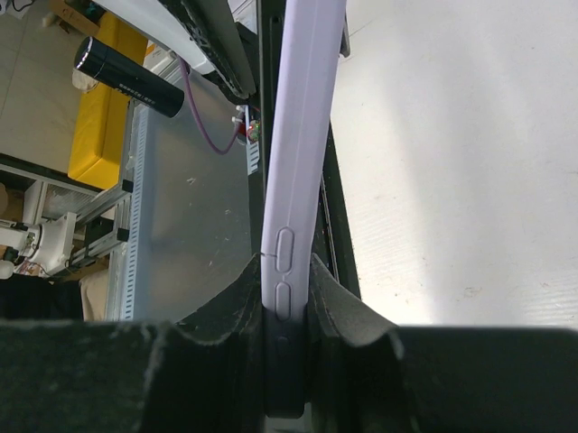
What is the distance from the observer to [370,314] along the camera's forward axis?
0.082m

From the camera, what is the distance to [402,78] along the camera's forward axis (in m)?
0.437

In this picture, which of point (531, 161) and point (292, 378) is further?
point (531, 161)

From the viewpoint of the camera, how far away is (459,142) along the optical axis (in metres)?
0.372

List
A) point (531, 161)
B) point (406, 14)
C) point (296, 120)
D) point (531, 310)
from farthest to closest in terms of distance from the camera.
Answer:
point (406, 14) → point (531, 161) → point (531, 310) → point (296, 120)

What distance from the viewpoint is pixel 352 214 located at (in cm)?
43.0

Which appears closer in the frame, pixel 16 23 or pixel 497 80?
pixel 497 80

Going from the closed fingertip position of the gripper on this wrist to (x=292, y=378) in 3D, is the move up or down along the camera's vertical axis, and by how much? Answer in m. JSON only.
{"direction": "down", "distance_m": 0.024}

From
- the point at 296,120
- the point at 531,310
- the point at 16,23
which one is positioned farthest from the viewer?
the point at 16,23

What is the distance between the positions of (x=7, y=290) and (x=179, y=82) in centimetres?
70.6

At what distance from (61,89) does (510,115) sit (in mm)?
2748

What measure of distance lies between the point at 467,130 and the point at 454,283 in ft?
0.534

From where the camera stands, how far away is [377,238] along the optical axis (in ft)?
1.322

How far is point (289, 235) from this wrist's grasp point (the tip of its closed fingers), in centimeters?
6.5

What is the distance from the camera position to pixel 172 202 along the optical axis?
2.283ft

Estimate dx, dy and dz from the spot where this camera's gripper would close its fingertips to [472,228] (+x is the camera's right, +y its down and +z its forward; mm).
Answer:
(180, -8, 193)

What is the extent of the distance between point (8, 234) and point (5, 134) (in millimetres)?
1667

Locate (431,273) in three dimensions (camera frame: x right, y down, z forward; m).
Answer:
(0.143, 0.056, 0.355)

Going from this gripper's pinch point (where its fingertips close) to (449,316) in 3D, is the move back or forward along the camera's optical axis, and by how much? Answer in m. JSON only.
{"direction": "forward", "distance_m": 0.186}

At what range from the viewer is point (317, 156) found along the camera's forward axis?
8.2 centimetres

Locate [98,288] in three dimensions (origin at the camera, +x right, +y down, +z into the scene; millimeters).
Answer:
(-486, 176, 886)

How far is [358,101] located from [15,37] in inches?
104.81

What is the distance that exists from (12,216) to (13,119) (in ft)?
2.095

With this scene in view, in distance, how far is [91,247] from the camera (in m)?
0.829

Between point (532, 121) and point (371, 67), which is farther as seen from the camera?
point (371, 67)

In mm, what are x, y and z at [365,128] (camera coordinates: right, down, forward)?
(96, -117, 452)

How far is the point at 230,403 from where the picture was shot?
0.057 meters
